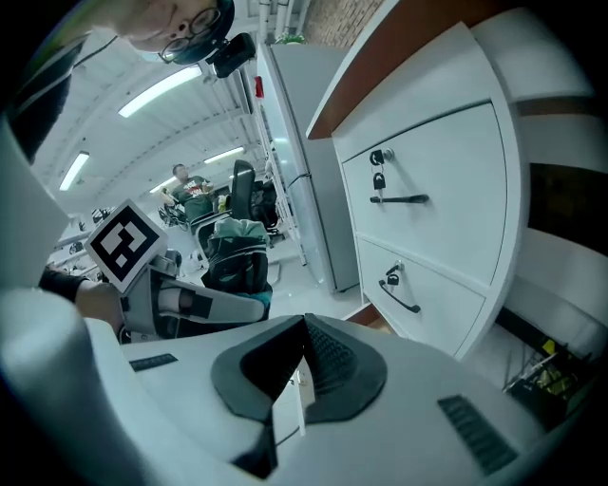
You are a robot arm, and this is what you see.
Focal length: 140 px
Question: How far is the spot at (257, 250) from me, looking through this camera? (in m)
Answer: Approximately 0.182 metres.

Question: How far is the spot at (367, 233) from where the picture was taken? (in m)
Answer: Approximately 0.314 metres.

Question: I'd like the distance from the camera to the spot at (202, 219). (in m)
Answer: Approximately 0.858 metres.

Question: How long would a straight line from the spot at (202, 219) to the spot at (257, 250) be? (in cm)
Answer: Approximately 94.7 centimetres.

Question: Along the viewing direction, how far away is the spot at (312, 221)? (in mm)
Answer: Approximately 649 millimetres.

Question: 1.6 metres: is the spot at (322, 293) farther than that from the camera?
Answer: Nope.

